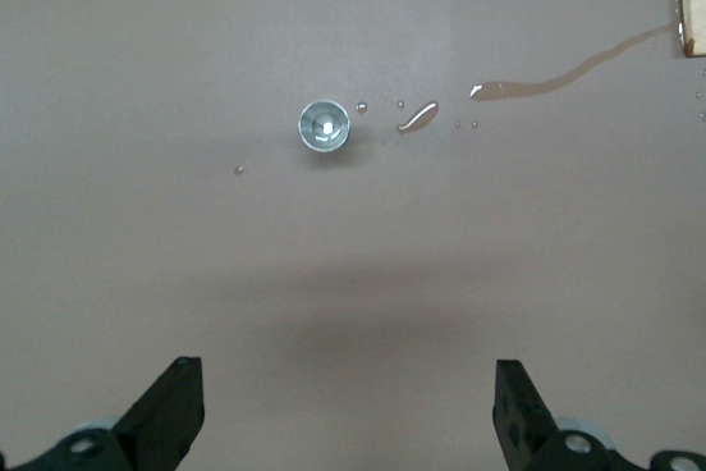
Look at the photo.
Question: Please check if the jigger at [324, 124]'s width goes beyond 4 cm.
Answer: yes

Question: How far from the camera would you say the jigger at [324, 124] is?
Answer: 572 mm

